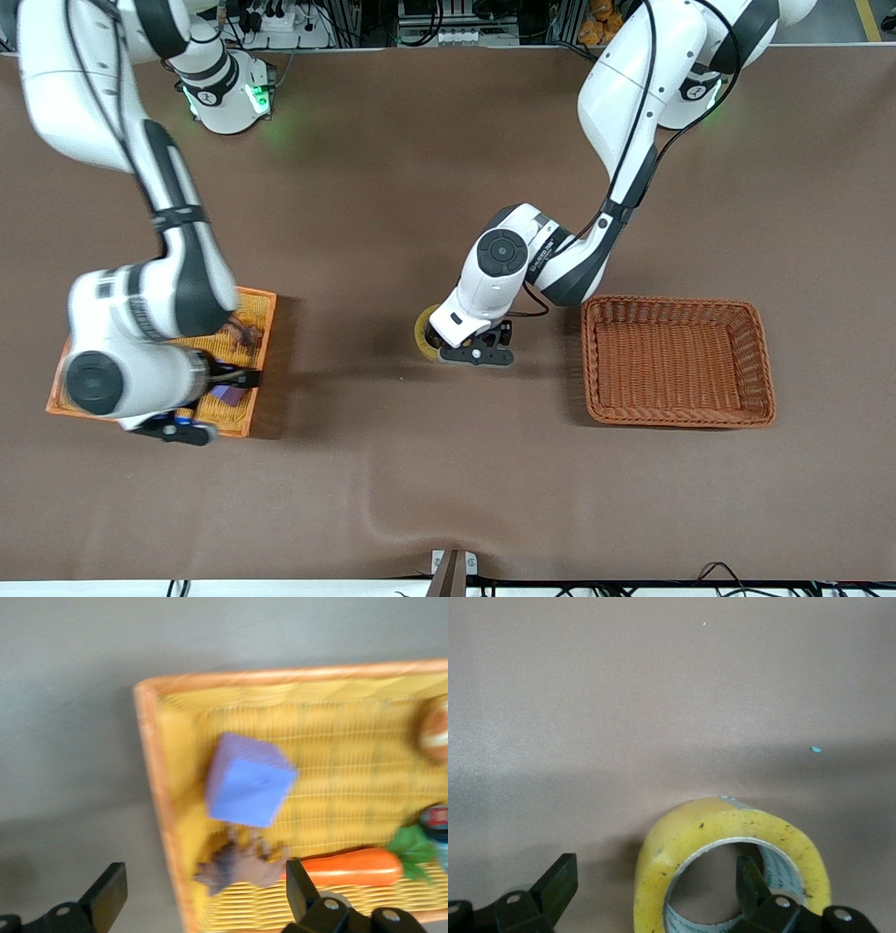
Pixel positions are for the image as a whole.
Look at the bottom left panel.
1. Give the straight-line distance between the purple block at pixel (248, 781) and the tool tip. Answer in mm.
85 millimeters
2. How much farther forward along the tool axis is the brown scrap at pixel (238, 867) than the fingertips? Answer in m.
0.108 meters
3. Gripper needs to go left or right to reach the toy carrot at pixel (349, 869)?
right
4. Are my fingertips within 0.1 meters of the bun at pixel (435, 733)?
nope
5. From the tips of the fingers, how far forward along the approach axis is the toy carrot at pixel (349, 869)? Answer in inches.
5.8 inches
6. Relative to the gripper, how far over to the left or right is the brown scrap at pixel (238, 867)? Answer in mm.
25 millimeters to the right
